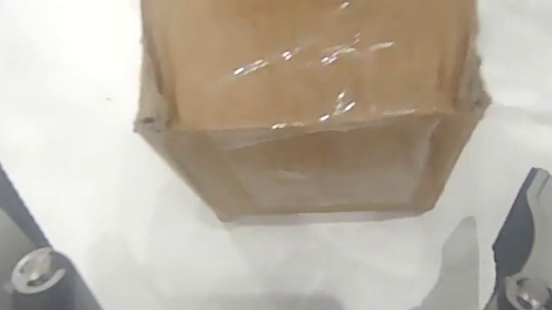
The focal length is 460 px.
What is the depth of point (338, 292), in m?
0.15
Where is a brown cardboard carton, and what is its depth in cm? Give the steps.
Position in the image: (313, 69)
Opposite edges: (143, 54), (476, 22)
Span in pixels = √((476 - 143)² + (54 - 22)²) = 335 px
Physical span ≈ 7.4 cm
Depth = focal length · physical span / span in pixels = 460 · 7.4 / 335 = 10.2 cm
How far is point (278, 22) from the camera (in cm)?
10.1
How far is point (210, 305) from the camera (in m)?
0.16
